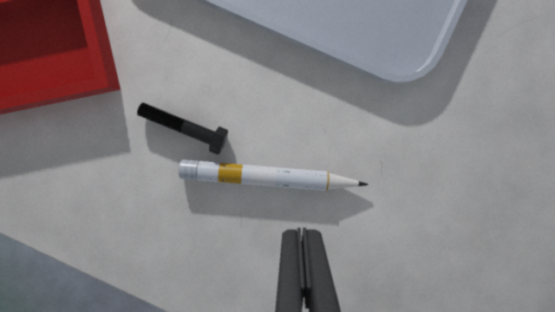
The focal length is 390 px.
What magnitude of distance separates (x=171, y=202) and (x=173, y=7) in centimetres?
13.1

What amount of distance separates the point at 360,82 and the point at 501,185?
0.120m

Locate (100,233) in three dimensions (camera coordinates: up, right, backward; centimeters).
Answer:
(-5.4, -12.3, -26.7)

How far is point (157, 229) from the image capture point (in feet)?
0.876

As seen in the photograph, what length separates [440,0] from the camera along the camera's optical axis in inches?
9.89

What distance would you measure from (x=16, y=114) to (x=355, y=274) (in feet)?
0.838

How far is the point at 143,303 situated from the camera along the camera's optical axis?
42.29 inches

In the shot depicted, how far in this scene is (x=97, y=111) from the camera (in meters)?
0.261

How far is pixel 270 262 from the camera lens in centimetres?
26.8

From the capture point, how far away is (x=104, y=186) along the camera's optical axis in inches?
10.42

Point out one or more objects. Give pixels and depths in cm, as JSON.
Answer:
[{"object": "bolt", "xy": [186, 126], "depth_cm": 24.9}, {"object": "tray", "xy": [53, 53], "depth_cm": 25.5}, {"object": "marker", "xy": [264, 176], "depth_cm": 25.1}]

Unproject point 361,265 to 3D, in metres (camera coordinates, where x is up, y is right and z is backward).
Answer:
(-0.076, 0.058, -0.268)

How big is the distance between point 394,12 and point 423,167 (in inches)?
4.12

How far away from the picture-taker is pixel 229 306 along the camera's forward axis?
0.271 metres

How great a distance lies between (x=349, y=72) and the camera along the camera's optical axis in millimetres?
258
